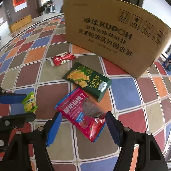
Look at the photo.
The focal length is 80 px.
Estimate depth: the cardboard box near (115, 34).
a: 12 cm
b: 7 cm
a
From where this photo was taken, how far away is the pink-red yogurt hawthorn bag near (83, 114)?
a: 11 cm
b: 6 cm
a
How far away from the viewer does the dark green cracker pack near (87, 80) sit?
a: 7 cm
b: 15 cm
b
Please verify whether the lens is less than 40 cm from the small red candy packet near (62, 59).
a: No
b: Yes
b
I need to know: is point (49, 89) nearer the camera than point (59, 132) is?
a: No
b: Yes
a
What's the distance from my viewpoint to point (51, 88)?
a: 8 cm
b: 2 cm
c: 15 cm
d: 4 cm
c
In this picture, how far from the camera is point (42, 80)?
a: 16 cm
b: 30 cm
a
What is the distance between the camera and point (75, 143)?
a: 10 cm
b: 22 cm
a
